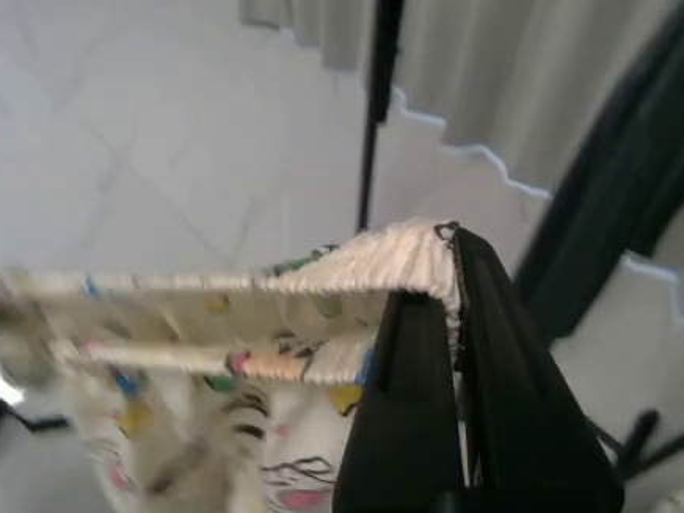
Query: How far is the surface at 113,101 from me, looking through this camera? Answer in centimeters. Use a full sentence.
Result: The surface at 113,101 lies at roughly 160.1 centimeters from the camera.
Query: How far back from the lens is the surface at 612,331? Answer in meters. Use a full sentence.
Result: From the viewpoint of this photo, the surface at 612,331 is 1.162 meters away.
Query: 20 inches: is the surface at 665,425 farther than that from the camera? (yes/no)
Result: yes
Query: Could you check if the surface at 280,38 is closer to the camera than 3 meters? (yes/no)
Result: yes
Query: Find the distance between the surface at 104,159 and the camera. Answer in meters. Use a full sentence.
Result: The z-distance from the camera to the surface at 104,159 is 1.449 meters.
